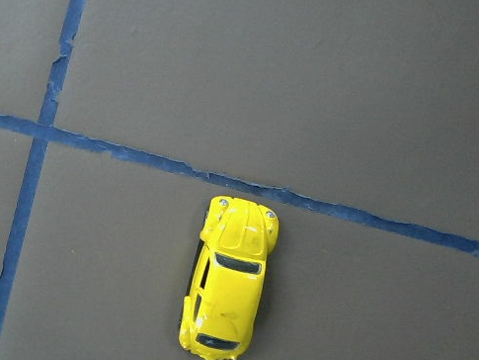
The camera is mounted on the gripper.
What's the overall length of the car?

Probably 10.4 cm.

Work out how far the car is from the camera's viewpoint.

Estimated at 28.7 cm.

